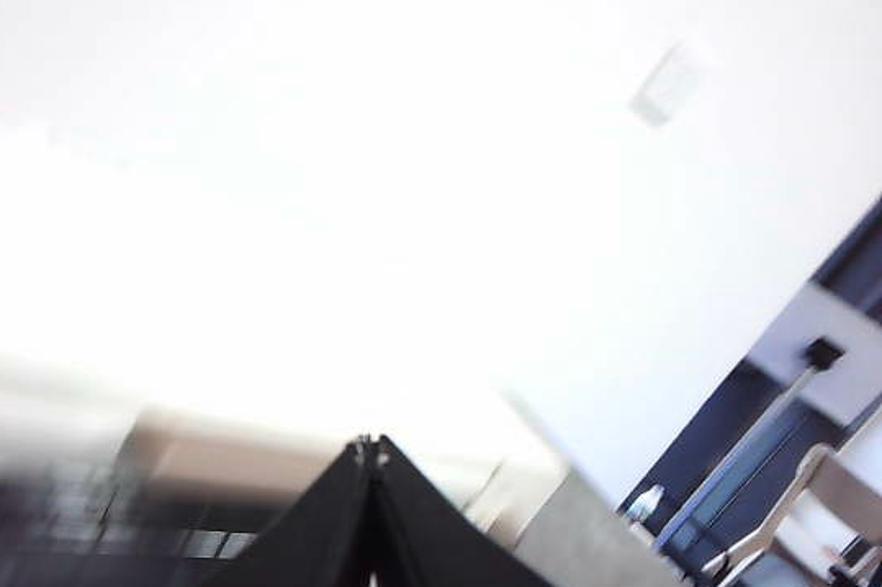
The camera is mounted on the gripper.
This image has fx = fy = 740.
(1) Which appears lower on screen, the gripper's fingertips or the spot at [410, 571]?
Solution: The spot at [410, 571]
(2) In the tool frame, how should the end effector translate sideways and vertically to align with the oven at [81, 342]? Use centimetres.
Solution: Left by 10.2 cm and down by 3.0 cm
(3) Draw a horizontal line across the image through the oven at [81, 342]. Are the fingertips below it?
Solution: Yes
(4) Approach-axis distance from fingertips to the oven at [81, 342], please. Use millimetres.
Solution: Around 134 mm
